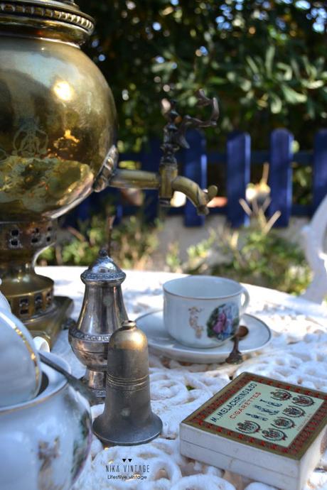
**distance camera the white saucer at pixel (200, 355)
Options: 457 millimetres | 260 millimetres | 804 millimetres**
804 millimetres

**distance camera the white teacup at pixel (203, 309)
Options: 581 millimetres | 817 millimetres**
817 millimetres

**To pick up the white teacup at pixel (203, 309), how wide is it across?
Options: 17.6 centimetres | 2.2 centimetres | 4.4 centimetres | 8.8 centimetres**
8.8 centimetres

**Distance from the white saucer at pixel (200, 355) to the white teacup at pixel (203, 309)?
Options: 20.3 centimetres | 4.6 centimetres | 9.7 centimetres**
4.6 centimetres

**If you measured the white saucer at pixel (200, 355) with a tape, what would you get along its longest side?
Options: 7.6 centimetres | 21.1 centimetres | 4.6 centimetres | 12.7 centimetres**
12.7 centimetres

